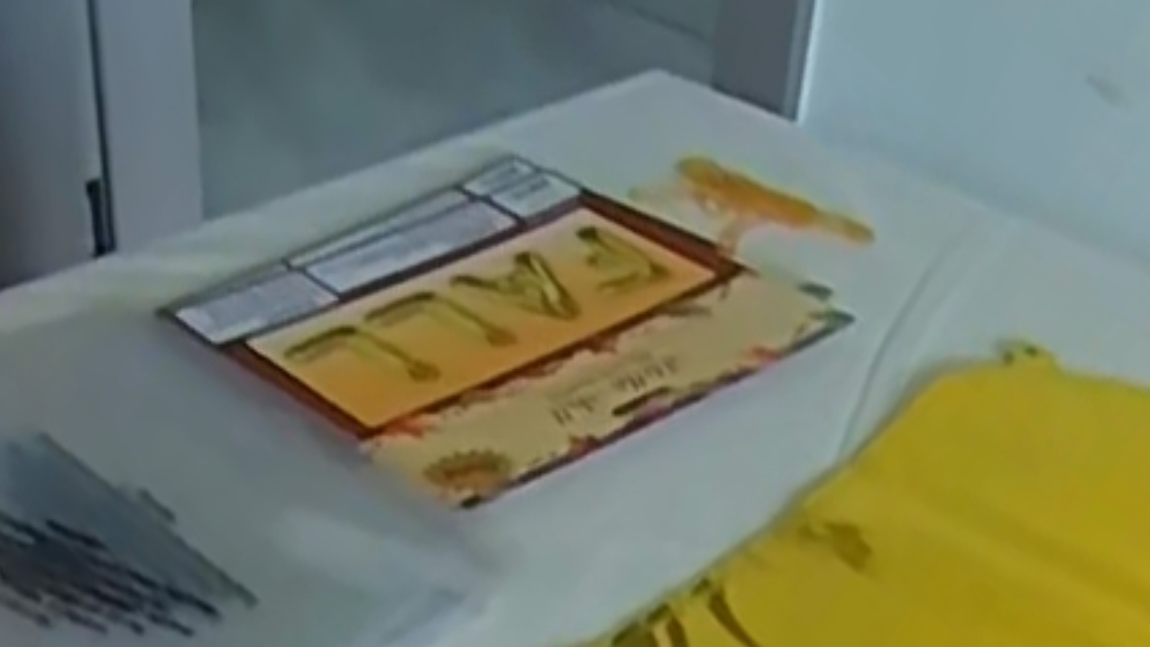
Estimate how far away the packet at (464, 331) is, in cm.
65.7
